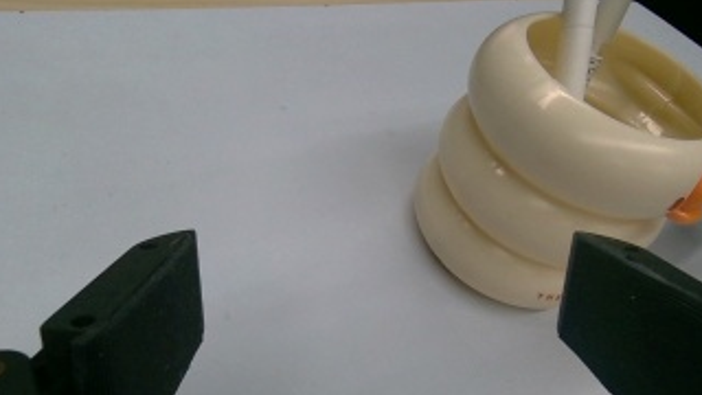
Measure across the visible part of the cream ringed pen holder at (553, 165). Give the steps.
Real span ~ 12.7 cm
Opposite edges: (513, 303), (640, 40)
Span in the image = sqrt((640 - 513)**2 + (303 - 40)**2) = 292 px
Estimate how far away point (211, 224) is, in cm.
21.6
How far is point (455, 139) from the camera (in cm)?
20.0
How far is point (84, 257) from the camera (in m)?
0.19
